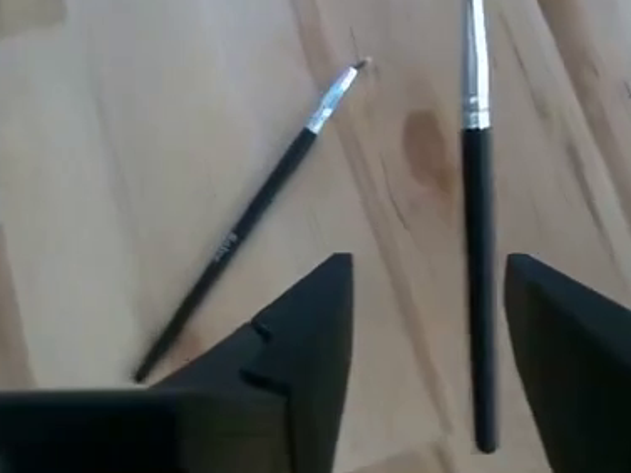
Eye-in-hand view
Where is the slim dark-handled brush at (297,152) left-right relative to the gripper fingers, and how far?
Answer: 44 millimeters to the left
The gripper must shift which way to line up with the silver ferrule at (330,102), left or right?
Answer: left
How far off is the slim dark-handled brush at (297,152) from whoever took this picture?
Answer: 202 millimeters
